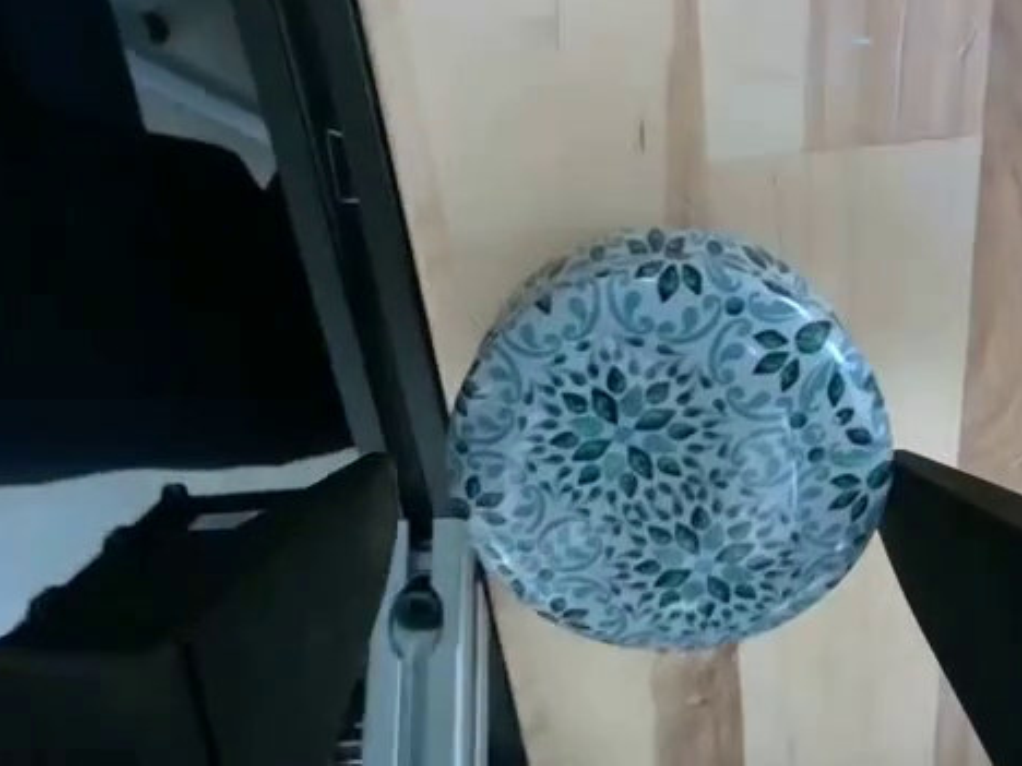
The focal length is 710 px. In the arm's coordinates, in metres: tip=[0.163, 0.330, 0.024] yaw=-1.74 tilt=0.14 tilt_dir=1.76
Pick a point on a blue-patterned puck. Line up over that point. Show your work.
Blue-patterned puck: pixel (671, 435)
Going straight down, the gripper lands at: (656, 495)
Offset right in the picture ≈ 0.002 m
Offset up in the picture ≈ 0.013 m
Picture right, in the arm's axes = (cos(yaw), sin(yaw)) = (cos(-1.74), sin(-1.74)) = (-0.168, -0.986)
Picture up, in the arm's axes = (-sin(yaw), cos(yaw)) = (0.986, -0.168)
Move = offset right × picture right + offset up × picture up = 0.002 × (-0.168, -0.986) + 0.013 × (0.986, -0.168) = (0.012, -0.004) m
New position = tip + move = (0.163, 0.330) + (0.012, -0.004) = (0.175, 0.326) m
Length of the move = √(0.012² + (-0.004)²) = 0.013 m
Lined up before moving (within 0.02 m)? 0.013 < 0.02, so yes
